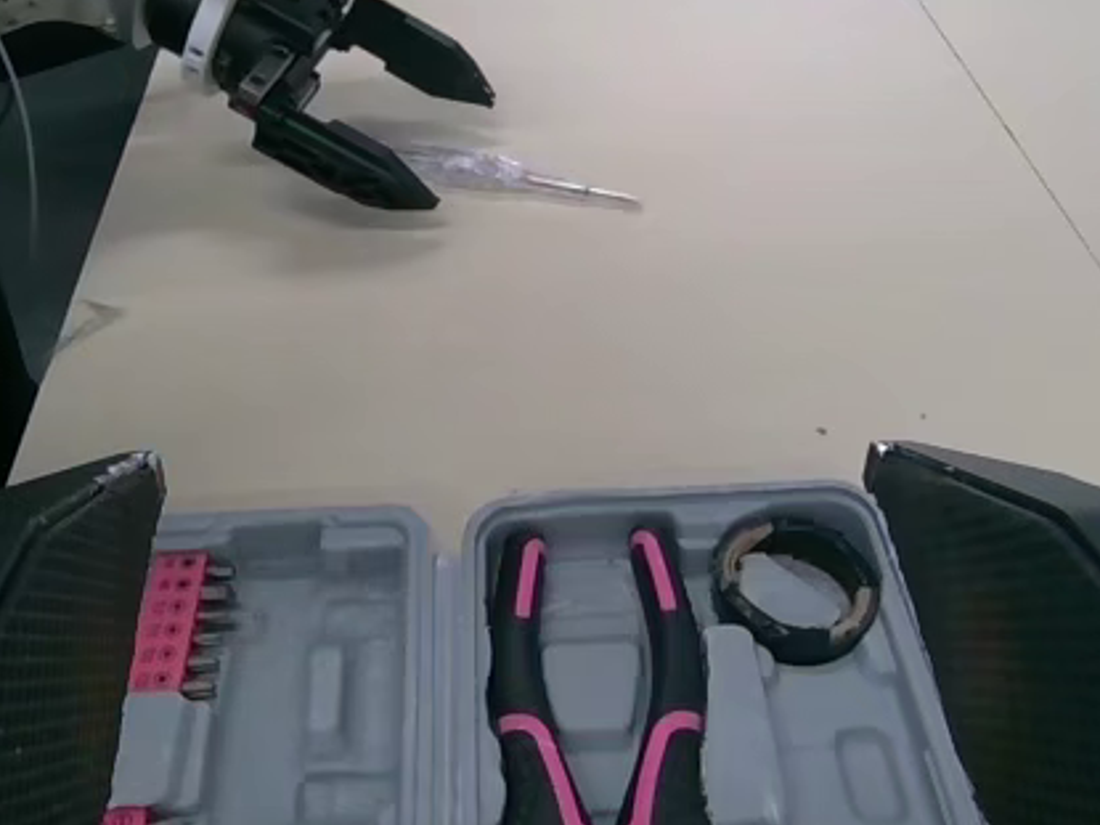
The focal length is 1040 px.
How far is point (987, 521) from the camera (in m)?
0.081
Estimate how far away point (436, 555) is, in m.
0.306
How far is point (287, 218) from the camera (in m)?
0.456
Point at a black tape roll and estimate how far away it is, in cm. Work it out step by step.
Position in the image: (762, 537)
Opposite edges: (723, 536), (863, 636)
Apparent size = √((863 − 723)² + (636 − 536)²) = 172 px
True size ≈ 4.5 cm
Distance = focal length × true size ÷ apparent size = 1040 × 4.5 ÷ 172 = 27.2 cm
